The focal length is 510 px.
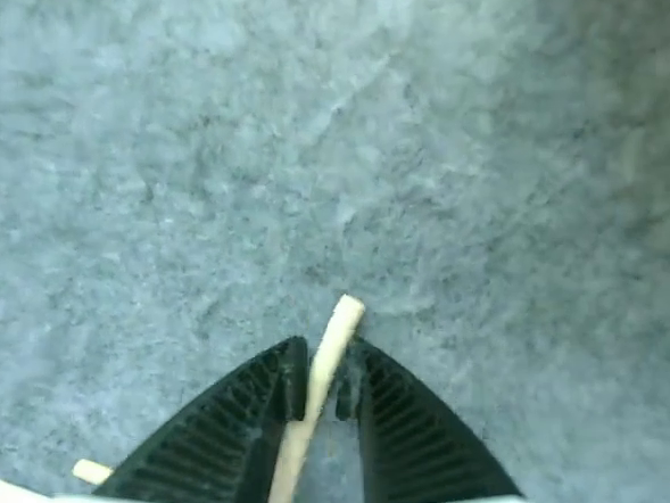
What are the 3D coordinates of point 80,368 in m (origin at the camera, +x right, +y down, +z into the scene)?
(-0.065, 0.030, 0.132)

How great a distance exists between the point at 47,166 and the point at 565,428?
135 mm

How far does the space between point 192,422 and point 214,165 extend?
0.06 m

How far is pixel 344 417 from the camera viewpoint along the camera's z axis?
110 mm

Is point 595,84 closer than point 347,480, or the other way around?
point 595,84

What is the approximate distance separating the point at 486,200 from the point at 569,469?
6.4 cm

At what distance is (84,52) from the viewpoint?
11.9 centimetres

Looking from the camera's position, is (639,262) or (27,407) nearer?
(639,262)

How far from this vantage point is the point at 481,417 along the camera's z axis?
11.7 centimetres

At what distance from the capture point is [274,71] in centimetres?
11.3

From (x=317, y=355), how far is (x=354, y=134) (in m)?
0.05

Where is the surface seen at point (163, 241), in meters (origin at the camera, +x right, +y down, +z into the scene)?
(-0.041, -0.002, 0.123)

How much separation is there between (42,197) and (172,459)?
0.248ft

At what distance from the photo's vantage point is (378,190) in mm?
113

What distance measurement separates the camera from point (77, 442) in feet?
0.45

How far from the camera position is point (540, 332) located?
0.368ft

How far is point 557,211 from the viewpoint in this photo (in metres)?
0.11

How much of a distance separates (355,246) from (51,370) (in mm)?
86

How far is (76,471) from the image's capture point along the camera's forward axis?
13.6cm

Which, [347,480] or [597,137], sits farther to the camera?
[347,480]

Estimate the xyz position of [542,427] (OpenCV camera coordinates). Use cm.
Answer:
(4.7, 4.0, 11.5)
